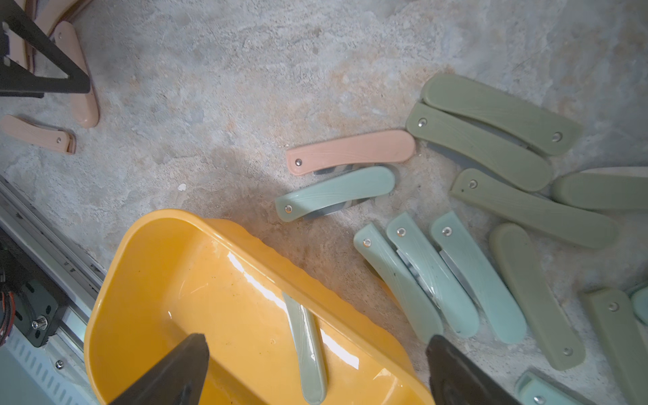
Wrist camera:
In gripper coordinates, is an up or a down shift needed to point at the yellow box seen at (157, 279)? Down.
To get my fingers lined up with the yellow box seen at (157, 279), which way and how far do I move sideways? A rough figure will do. Left: 142 mm.
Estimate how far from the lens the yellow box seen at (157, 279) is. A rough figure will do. 203 mm.
